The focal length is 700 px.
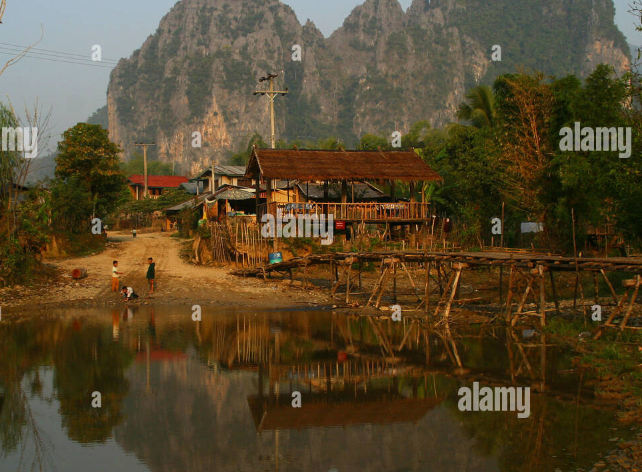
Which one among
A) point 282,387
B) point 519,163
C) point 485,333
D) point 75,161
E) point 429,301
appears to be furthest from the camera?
point 75,161

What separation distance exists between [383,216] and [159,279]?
10583 millimetres

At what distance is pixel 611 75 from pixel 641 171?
9921 millimetres

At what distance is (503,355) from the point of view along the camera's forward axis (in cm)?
1533

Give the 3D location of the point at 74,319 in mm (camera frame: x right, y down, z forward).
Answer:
(-7425, 2497, 20785)

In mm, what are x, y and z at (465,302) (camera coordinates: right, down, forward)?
(4365, 2009, 21280)

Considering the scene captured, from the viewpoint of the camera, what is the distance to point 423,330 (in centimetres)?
1902

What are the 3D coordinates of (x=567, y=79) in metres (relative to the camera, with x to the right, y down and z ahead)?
(9.85, -6.27, 28.59)

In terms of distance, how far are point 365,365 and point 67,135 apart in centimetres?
3251

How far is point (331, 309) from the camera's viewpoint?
74.1ft

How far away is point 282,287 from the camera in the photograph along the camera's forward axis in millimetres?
26713

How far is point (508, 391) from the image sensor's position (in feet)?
40.3

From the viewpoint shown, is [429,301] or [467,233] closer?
[429,301]

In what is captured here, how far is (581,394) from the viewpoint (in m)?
11.9

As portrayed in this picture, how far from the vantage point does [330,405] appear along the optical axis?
39.0 feet

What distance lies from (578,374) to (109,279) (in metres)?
19.7

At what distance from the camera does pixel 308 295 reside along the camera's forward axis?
25272 mm

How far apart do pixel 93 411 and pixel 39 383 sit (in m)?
2.39

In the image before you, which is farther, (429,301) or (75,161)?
(75,161)

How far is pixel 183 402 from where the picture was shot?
39.7 feet

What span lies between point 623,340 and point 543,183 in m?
14.2

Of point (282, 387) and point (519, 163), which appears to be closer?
point (282, 387)

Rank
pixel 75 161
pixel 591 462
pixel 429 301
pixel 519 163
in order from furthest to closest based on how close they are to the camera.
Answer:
pixel 75 161, pixel 519 163, pixel 429 301, pixel 591 462
